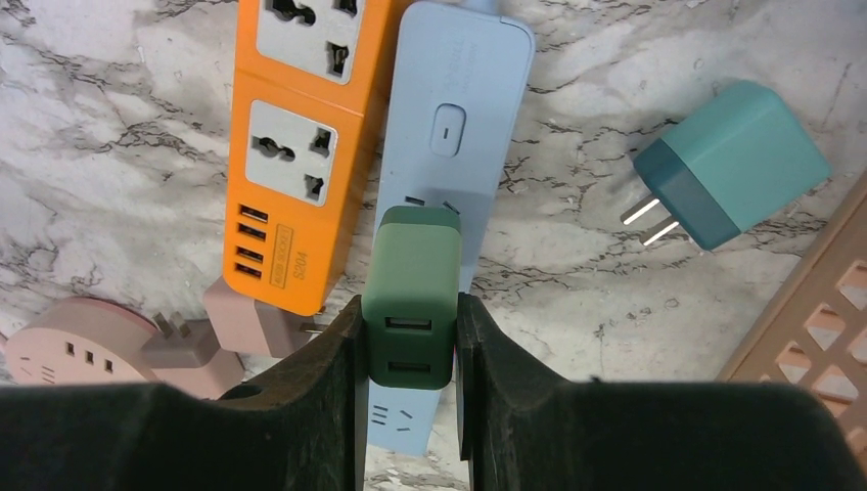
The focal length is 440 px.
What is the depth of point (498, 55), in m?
0.14
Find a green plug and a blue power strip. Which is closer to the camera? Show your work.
Green plug: pixel (412, 297), depth ≈ 11.5 cm
Blue power strip: pixel (451, 134), depth ≈ 15.5 cm
Comparison: 11.5 < 15.5
Closer to the camera: green plug
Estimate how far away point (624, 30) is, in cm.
15.4
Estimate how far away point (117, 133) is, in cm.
21.1
